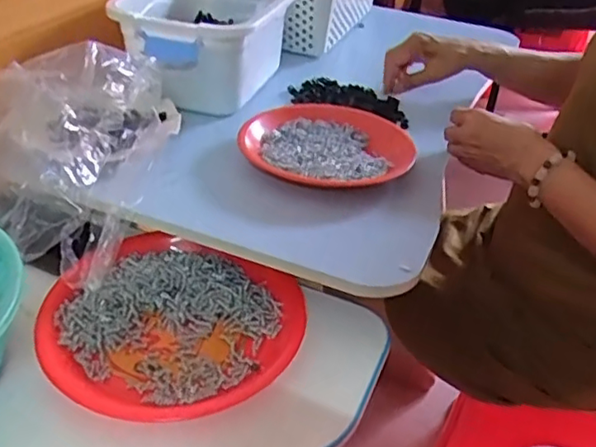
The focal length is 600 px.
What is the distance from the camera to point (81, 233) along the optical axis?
582mm

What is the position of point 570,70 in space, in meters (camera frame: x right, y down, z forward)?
(0.410, -0.230, 0.894)

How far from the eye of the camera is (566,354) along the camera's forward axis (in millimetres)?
663

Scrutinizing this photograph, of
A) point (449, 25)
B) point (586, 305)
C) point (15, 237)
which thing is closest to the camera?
point (15, 237)

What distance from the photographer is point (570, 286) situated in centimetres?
64.7

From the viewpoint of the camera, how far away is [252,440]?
45.4cm

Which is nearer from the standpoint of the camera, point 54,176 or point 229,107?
point 54,176

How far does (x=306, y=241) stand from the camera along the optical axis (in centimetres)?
58.6

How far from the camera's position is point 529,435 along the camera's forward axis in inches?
30.42

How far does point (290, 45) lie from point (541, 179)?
0.526 metres

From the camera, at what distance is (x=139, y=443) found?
0.431 meters

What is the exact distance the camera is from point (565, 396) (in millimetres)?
674

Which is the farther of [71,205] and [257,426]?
[71,205]

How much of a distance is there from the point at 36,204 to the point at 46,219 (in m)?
0.017

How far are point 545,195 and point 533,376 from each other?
8.60 inches

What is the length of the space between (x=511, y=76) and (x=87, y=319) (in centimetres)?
70.1

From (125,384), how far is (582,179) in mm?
467

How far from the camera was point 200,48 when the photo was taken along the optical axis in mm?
732

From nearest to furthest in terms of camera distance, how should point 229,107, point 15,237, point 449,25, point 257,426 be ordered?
point 257,426
point 15,237
point 229,107
point 449,25

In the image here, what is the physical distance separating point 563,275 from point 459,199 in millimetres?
555

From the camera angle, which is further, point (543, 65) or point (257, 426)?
point (543, 65)

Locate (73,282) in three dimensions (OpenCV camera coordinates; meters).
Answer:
(-0.207, 0.054, 0.549)

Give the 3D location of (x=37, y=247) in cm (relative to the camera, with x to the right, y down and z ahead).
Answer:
(-24.7, 2.2, 56.6)
